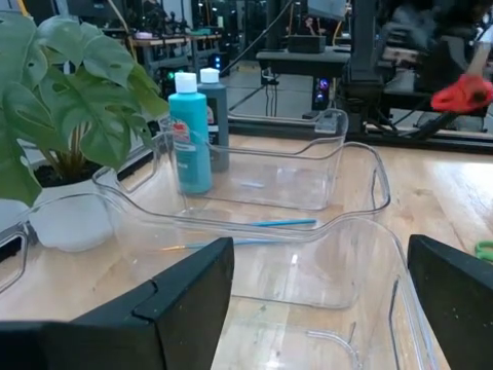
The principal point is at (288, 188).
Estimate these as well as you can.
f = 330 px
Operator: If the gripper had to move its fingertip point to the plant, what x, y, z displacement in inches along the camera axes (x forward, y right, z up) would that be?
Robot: (5.9, -7.0, 3.1)
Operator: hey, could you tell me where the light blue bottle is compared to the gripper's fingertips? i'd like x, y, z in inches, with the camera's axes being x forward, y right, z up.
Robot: (12.7, -5.5, 4.9)
